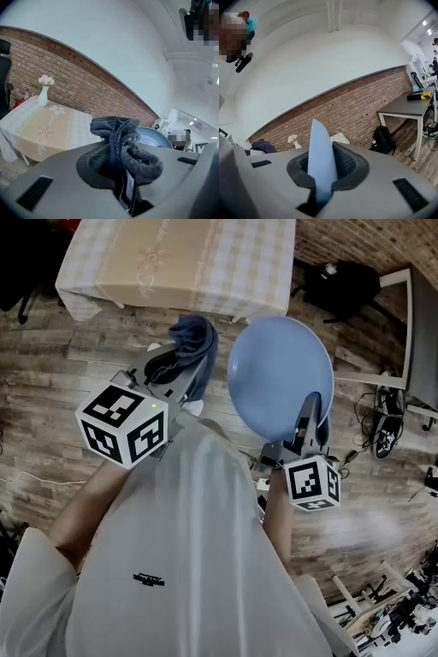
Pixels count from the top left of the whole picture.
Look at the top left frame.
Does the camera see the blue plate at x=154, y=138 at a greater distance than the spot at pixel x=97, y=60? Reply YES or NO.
NO

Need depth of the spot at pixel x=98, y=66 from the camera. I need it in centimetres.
About 89.9 centimetres

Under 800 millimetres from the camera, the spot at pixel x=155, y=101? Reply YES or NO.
NO

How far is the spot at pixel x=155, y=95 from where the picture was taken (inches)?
About 59.0 inches

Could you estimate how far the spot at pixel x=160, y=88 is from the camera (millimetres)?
About 1497 millimetres

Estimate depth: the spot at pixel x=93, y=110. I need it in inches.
About 46.0 inches

